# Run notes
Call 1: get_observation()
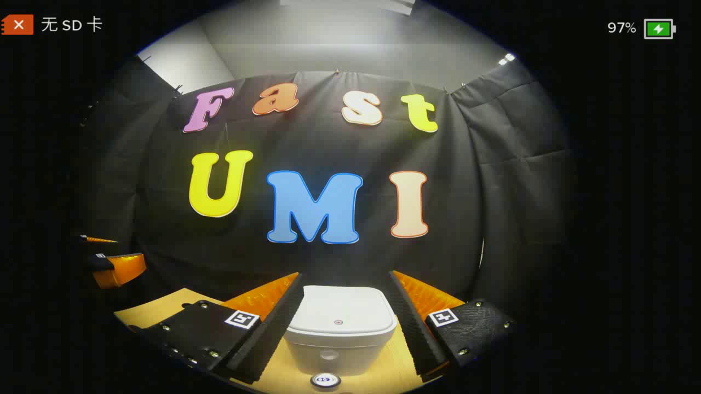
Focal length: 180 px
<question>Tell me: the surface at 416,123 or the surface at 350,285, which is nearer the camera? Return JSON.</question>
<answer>{"value": "surface at 350,285"}</answer>
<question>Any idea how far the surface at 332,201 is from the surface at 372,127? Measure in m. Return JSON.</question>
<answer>{"value_m": 0.397}</answer>
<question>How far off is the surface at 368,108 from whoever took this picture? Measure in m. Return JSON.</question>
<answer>{"value_m": 0.690}</answer>
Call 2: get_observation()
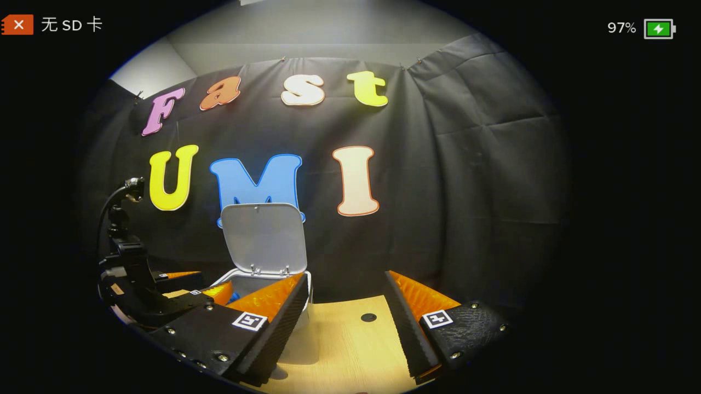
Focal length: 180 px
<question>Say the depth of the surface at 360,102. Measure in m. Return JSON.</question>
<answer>{"value_m": 0.671}</answer>
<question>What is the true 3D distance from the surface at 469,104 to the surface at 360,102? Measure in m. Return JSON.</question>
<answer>{"value_m": 0.507}</answer>
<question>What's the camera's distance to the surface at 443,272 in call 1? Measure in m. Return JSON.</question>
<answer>{"value_m": 0.633}</answer>
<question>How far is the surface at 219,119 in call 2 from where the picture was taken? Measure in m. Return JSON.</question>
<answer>{"value_m": 0.498}</answer>
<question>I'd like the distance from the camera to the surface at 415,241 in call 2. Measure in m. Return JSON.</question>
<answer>{"value_m": 0.688}</answer>
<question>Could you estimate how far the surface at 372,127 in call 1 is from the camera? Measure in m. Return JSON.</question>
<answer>{"value_m": 0.680}</answer>
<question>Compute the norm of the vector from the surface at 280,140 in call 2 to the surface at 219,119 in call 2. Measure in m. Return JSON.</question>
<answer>{"value_m": 0.323}</answer>
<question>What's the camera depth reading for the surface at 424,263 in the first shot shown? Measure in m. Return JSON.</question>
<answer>{"value_m": 0.639}</answer>
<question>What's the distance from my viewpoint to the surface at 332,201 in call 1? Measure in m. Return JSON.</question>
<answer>{"value_m": 0.613}</answer>
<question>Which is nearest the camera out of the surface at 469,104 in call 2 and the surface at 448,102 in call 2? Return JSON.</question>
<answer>{"value": "surface at 469,104 in call 2"}</answer>
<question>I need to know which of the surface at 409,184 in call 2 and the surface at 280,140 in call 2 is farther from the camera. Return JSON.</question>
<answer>{"value": "surface at 409,184 in call 2"}</answer>
